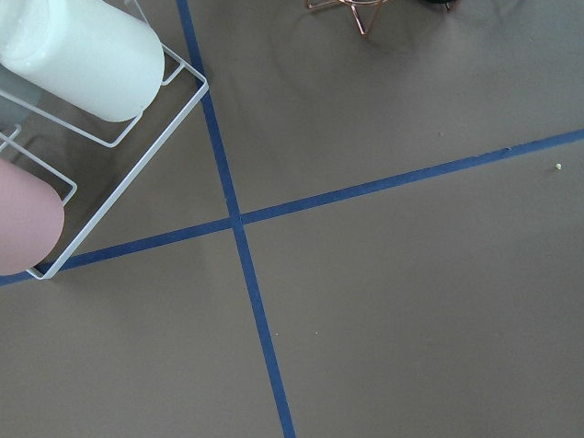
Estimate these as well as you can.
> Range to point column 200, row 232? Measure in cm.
38.6
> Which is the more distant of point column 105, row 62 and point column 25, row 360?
point column 25, row 360
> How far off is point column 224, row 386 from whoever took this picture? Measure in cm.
37.5
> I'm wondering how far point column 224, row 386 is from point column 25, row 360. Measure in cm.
17.4
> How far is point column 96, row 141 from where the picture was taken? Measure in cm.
35.9
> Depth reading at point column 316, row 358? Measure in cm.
38.1
